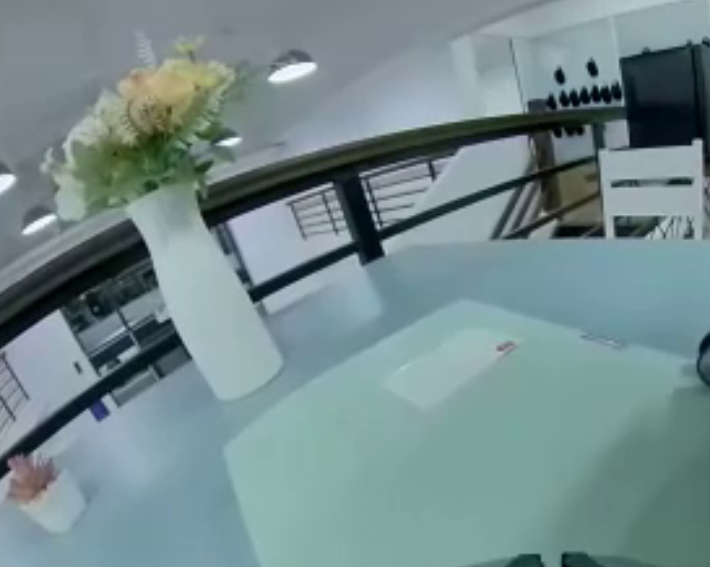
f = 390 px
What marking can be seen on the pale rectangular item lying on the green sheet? It has a small red mark near one end.
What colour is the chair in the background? White
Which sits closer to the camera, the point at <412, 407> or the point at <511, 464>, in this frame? point at <511, 464>
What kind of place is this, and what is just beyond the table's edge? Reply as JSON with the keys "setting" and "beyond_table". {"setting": "indoors", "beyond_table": "railing"}
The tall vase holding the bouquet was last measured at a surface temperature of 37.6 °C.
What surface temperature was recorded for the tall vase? The tall vase's recorded surface temperature was 37.6 °C.
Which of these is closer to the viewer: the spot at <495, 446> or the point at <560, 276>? spot at <495, 446>
